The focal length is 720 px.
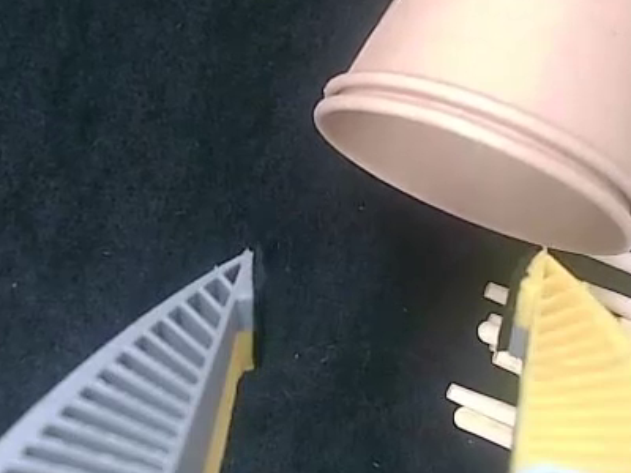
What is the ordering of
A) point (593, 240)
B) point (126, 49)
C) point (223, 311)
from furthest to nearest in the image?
point (126, 49) > point (593, 240) > point (223, 311)

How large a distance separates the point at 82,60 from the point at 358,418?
12.1 centimetres

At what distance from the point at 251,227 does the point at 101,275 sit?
1.65 inches

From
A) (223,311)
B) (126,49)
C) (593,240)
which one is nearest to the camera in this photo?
(223,311)

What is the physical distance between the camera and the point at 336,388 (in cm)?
19.6

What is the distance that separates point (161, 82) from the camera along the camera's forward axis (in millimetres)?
192

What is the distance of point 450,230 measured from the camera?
0.632ft

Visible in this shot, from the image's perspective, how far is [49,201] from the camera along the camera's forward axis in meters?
0.195

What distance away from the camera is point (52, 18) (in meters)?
0.192

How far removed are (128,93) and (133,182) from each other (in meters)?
0.024

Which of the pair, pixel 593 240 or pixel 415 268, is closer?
pixel 593 240

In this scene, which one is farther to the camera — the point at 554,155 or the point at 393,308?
the point at 393,308

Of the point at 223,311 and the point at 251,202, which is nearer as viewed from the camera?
the point at 223,311

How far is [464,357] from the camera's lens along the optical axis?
19.5 centimetres

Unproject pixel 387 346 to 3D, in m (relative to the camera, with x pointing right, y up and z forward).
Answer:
(0.019, -0.029, 0.195)

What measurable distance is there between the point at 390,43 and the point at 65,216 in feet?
0.352

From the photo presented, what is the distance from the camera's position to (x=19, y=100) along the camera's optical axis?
0.194 metres

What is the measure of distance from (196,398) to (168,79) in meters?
0.120

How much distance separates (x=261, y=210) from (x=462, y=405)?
75 millimetres

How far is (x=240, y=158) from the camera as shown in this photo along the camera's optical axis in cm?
19.3

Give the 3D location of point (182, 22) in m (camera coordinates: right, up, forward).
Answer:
(-0.036, 0.058, 0.191)

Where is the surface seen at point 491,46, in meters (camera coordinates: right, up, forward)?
(0.031, 0.033, 0.123)

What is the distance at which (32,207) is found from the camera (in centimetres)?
19.5
